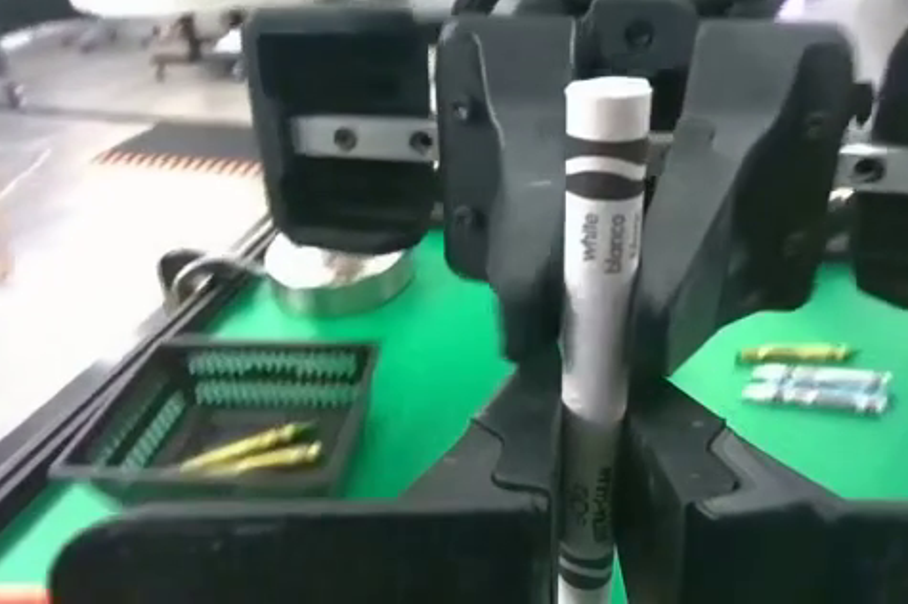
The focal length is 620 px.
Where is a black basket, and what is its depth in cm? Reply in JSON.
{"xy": [211, 392], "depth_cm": 42.9}
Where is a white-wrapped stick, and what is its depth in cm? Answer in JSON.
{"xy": [606, 100], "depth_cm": 6.9}
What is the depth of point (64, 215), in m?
2.496
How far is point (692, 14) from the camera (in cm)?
13.7
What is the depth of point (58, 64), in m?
4.234
